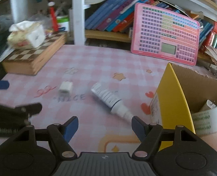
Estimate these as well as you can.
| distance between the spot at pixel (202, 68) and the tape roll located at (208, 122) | 45 cm |
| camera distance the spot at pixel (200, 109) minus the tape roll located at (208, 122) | 10 cm |
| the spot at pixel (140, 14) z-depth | 42 cm |
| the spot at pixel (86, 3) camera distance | 41 cm |
